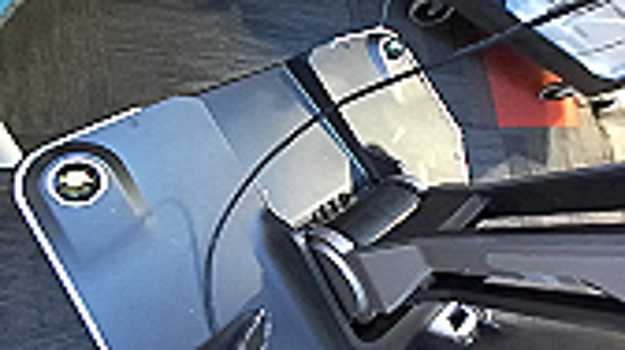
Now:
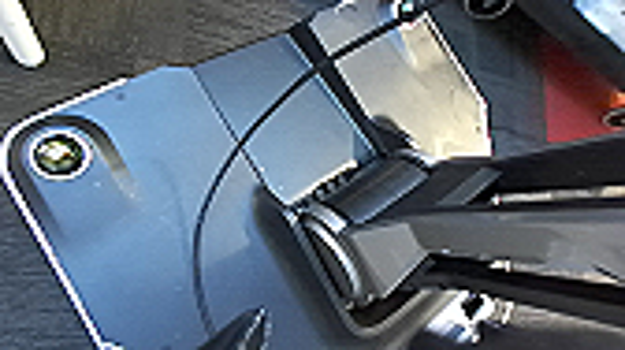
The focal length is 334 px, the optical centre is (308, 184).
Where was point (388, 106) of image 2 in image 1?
[379, 134]
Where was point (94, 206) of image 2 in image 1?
[110, 231]
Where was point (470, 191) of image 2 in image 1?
[465, 217]
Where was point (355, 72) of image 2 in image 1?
[348, 103]
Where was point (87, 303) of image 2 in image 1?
[102, 328]
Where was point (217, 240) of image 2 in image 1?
[227, 262]
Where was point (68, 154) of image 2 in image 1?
[87, 181]
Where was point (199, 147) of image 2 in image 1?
[209, 173]
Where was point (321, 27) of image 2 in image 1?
[318, 61]
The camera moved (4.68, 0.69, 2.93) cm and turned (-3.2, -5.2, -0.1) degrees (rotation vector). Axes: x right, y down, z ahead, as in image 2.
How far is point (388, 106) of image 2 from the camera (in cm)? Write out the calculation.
Same point in image 1: (379, 134)
Lens distortion: small
Without the rotation = (379, 134) rotated by (3.2, 5.2, 0.1) degrees = (412, 113)
Shift in x = 412 − 388 = 24 px
Pixels from centre = 412 − 308 = 104 px
Depth = (focal length × move right − pixels from centre × move ahead) ÷ shift = (334 × 4.68 − 104 × 2.93) ÷ 24 = (1563.12 − 304.72) ÷ 24 = 1258.4 ÷ 24 = 52.4 cm
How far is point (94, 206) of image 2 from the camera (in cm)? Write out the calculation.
Same point in image 1: (110, 231)
Lens distortion: small
Without the rotation = (110, 231) rotated by (3.2, 5.2, 0.1) degrees = (150, 210)
Shift in x = 150 − 94 = 56 px
Pixels from centre = 150 − 308 = -158 px
Depth = (focal length × move right − pixels from centre × move ahead) ÷ shift = (334 × 4.68 − (-158) × 2.93) ÷ 56 = (1563.12 − (-462.94)) ÷ 56 = 2026.06 ÷ 56 = 36.2 cm
